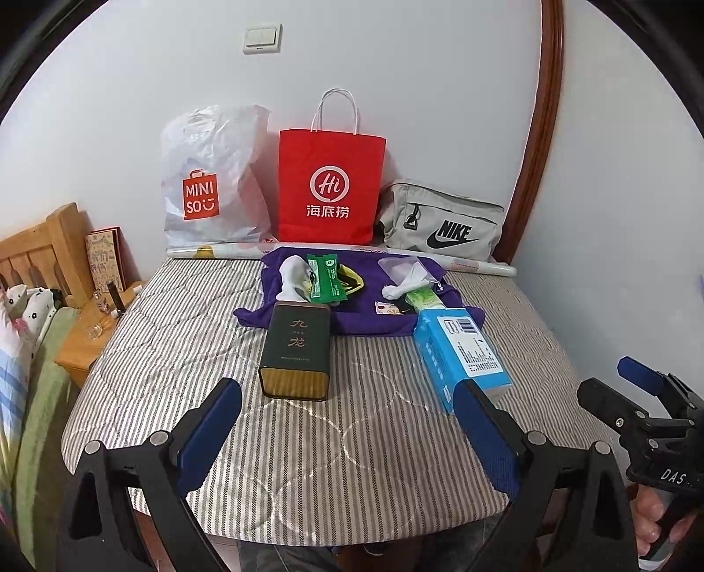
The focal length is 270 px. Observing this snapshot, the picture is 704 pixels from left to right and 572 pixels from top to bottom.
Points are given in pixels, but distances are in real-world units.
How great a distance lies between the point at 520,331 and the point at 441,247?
27.4 cm

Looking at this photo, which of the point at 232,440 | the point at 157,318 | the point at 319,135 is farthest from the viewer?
the point at 319,135

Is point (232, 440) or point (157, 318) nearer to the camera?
point (232, 440)

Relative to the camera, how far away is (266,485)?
22.7cm

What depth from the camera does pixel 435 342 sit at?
356mm

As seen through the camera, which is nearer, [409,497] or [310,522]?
[310,522]

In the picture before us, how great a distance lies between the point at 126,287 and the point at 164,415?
0.694m

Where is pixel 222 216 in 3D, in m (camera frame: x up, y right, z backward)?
(0.183, -0.259, -0.495)

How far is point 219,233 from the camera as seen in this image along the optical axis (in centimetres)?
51.7

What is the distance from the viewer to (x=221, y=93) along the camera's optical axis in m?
0.448

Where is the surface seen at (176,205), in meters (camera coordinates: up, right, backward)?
(0.217, -0.373, -0.473)

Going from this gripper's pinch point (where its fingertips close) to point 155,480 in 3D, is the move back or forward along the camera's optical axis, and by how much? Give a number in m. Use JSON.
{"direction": "back", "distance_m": 0.085}

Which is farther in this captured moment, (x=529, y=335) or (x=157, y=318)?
(x=529, y=335)

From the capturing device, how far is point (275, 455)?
0.845ft

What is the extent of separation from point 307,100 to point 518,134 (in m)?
0.620

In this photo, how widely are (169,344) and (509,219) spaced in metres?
0.968

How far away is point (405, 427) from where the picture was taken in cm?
30.4

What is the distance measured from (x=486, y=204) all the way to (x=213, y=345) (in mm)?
699

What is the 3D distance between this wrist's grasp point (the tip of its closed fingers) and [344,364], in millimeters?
251

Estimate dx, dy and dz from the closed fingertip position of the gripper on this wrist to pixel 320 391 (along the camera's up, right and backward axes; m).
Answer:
(-0.067, -0.033, -0.177)

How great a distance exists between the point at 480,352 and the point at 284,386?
0.261m

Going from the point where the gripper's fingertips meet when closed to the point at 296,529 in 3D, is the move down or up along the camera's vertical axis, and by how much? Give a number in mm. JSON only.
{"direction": "down", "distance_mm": 185}

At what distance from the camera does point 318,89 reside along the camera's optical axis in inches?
19.22

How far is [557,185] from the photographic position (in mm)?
554

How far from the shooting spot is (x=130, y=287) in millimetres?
686

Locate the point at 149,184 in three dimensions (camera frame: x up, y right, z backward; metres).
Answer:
(0.338, -0.558, -0.549)

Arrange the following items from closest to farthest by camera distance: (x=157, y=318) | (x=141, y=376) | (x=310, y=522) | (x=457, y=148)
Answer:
1. (x=310, y=522)
2. (x=141, y=376)
3. (x=157, y=318)
4. (x=457, y=148)
